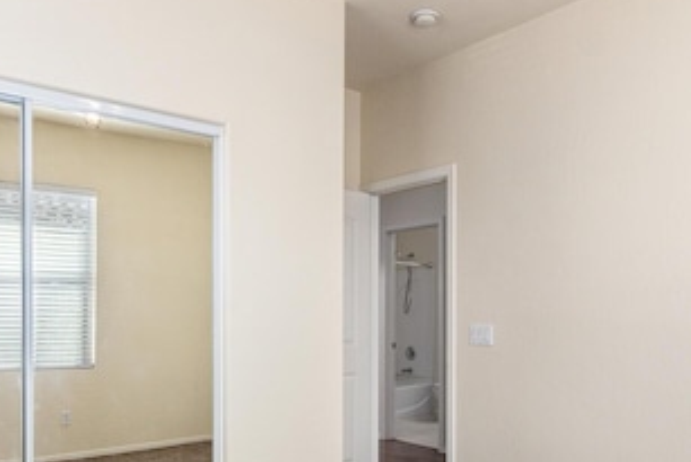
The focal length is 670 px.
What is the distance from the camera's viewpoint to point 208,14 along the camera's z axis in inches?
122

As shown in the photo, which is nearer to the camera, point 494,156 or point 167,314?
point 167,314

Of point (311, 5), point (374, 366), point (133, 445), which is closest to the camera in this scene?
point (133, 445)

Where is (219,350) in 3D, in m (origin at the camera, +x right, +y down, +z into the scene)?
(-0.56, 0.54, 2.97)

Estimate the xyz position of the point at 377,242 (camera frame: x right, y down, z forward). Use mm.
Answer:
(224, 99, 4754)

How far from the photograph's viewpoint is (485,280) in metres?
3.87

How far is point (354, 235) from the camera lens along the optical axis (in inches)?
182

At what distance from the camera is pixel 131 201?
2871 millimetres

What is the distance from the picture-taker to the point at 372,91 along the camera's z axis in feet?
15.7

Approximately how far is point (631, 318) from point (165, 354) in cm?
216

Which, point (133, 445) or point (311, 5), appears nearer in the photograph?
point (133, 445)

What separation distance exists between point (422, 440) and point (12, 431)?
14.7ft

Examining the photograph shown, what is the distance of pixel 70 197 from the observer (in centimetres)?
271

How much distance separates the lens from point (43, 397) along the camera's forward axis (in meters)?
2.56

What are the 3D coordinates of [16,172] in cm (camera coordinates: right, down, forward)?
(-123, -20, 260)

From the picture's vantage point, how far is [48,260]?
263 centimetres

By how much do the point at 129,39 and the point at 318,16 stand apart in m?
1.00

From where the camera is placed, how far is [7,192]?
2566 mm

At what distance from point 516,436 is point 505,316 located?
67 centimetres

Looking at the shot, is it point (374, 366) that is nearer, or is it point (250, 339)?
point (250, 339)

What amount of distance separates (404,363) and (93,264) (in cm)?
562

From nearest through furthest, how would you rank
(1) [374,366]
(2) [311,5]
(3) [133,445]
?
(3) [133,445]
(2) [311,5]
(1) [374,366]

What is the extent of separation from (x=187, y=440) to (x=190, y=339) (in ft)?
1.47
